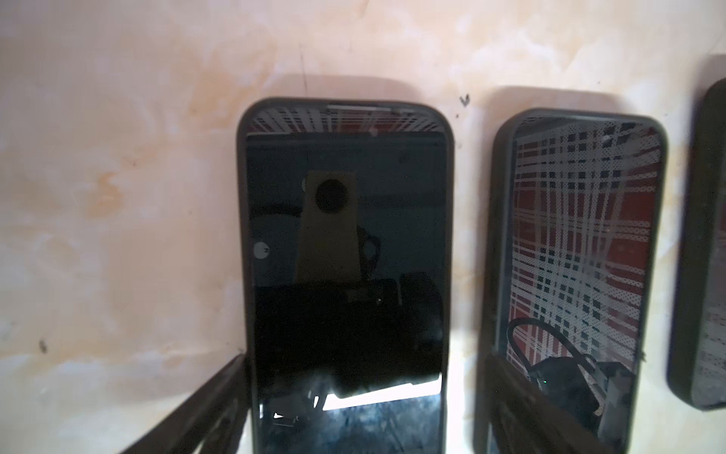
In the wrist camera image, the vertical offset of the phone at column 354, row 388 from the gripper's pointing line is 6 mm down.
